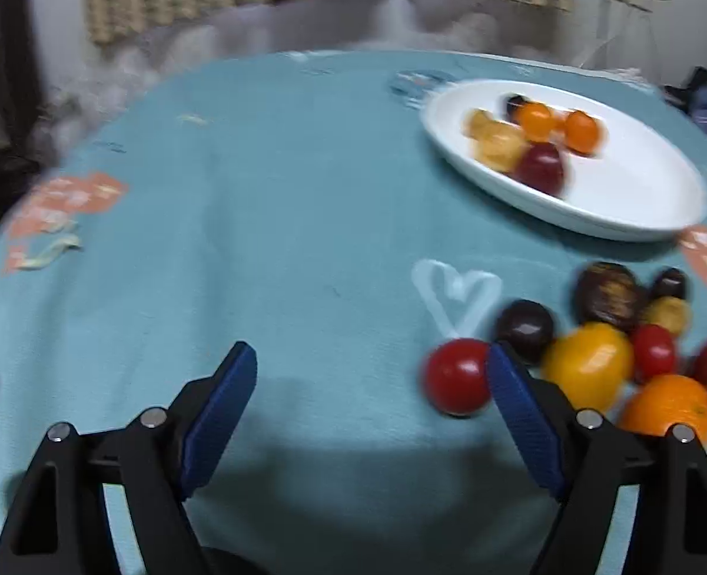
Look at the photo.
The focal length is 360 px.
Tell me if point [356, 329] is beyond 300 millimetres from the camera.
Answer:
nope
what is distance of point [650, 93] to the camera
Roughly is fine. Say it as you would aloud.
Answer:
three hundred eighty-two millimetres
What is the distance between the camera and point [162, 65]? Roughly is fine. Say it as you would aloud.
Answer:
eight hundred eighty-seven millimetres
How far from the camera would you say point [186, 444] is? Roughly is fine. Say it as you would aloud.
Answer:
sixty-eight millimetres
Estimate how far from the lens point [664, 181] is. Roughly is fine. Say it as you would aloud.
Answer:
two hundred twenty-three millimetres
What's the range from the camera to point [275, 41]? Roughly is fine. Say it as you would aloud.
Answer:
eight hundred sixty-three millimetres
